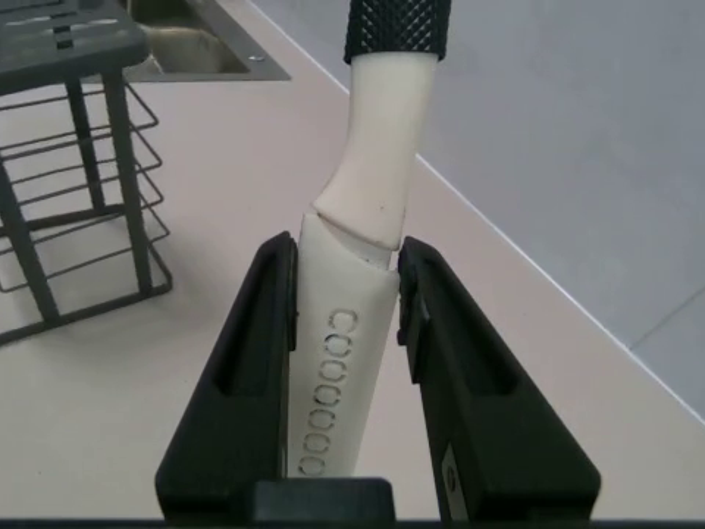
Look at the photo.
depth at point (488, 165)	22.5 inches
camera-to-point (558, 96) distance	18.7 inches
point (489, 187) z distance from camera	22.7 inches
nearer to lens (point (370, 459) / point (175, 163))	point (370, 459)
